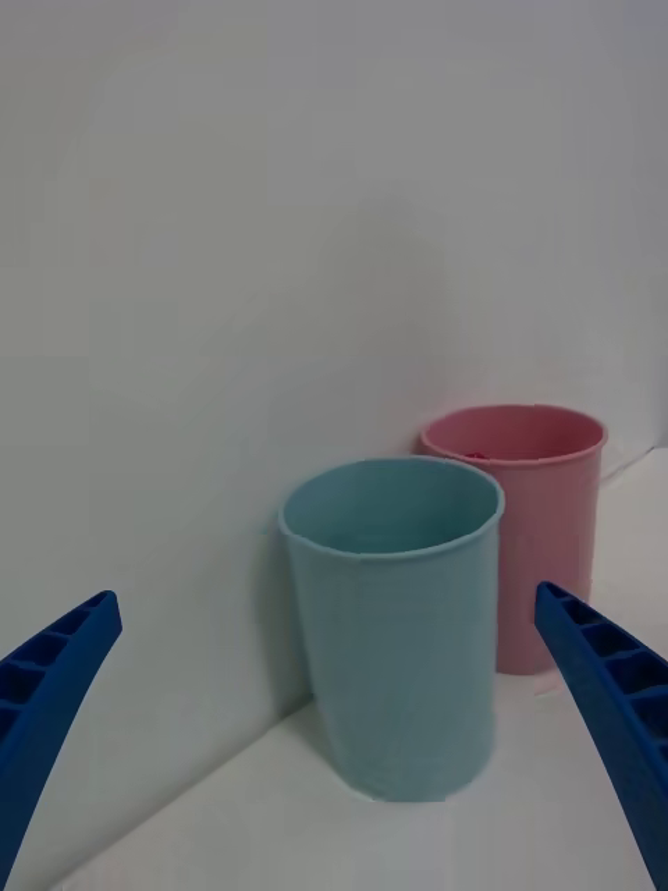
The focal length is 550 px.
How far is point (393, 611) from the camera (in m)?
0.350
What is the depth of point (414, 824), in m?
0.397
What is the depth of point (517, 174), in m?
0.572
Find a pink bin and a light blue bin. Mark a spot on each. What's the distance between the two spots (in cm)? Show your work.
Pink bin: pixel (550, 471), depth: about 44.0 cm
Light blue bin: pixel (397, 589), depth: about 34.2 cm
Gap in the image plane: about 15.2 cm
Depth gap = 44.0 - 34.2 = 9.8 cm
Total distance = sqrt(gap in the image plane^2 + depth gap^2) = sqrt(15.2^2 + 9.8^2) = 18.1 cm
